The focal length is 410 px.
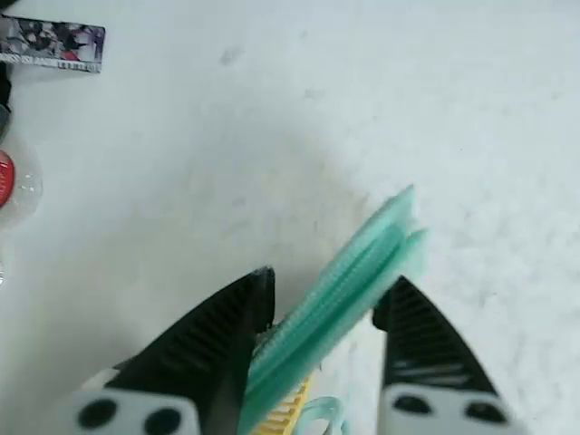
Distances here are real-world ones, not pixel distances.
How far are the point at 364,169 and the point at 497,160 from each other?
0.10 meters

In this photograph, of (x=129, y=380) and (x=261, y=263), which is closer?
(x=129, y=380)

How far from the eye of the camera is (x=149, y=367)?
0.289 ft

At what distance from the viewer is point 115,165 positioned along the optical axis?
1.225 feet

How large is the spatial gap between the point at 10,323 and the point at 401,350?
1.284 feet

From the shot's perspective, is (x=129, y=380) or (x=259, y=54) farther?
(x=259, y=54)

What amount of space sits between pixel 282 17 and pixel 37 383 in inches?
15.05

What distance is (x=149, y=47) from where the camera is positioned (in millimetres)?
392

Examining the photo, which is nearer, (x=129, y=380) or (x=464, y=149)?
(x=129, y=380)

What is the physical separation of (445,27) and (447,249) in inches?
7.22

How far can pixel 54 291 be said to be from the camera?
1.179 feet

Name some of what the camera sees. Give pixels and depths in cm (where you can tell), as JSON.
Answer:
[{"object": "teal pouch", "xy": [385, 227]}, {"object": "flat printed packet", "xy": [54, 46], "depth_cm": 38.2}]

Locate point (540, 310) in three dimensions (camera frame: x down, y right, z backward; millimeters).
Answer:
(64, 168, -285)

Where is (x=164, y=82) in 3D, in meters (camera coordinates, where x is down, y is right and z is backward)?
(-0.126, -0.125, -0.381)

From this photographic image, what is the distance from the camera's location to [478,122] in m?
0.32

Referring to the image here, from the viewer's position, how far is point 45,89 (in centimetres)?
40.7

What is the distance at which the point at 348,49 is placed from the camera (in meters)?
0.35

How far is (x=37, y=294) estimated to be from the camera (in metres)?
0.36
